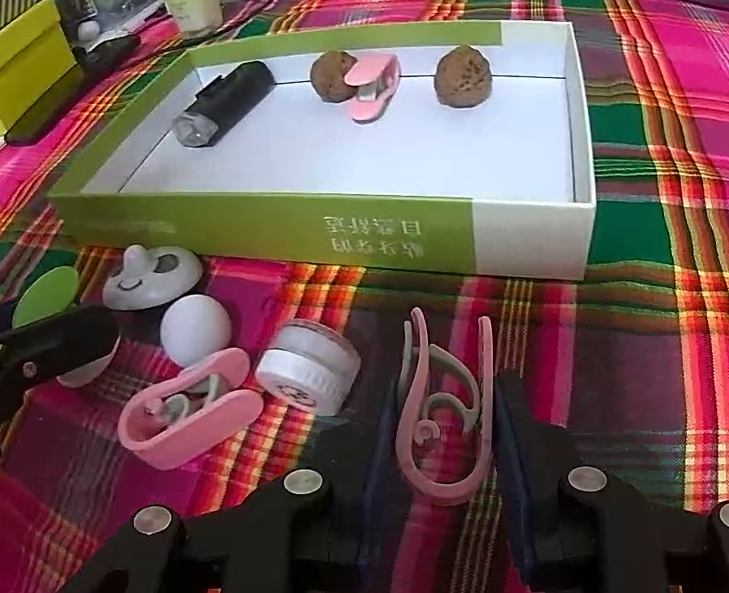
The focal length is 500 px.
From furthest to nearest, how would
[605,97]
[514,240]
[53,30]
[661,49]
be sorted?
[53,30] → [661,49] → [605,97] → [514,240]

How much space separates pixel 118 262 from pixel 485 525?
19.6 cm

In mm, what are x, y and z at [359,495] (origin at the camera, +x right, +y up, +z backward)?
(-2, -34, -81)

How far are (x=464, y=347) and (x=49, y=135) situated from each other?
1.305 feet

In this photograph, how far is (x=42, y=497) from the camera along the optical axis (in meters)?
0.151

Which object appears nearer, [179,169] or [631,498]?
[631,498]

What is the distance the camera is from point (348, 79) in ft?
0.757

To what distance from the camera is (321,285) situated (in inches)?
7.23

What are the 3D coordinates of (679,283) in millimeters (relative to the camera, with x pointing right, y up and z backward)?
(109, 3, -149)

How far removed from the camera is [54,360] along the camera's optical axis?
0.133 meters

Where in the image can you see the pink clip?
(442, 414)

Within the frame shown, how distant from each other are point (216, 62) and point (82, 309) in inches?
8.31

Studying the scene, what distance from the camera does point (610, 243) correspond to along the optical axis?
0.166m

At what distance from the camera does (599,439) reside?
0.126 metres

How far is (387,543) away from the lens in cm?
12.4

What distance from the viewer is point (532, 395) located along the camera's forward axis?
140 mm

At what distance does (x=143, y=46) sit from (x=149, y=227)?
13.75 inches

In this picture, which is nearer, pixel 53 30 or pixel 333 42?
pixel 333 42
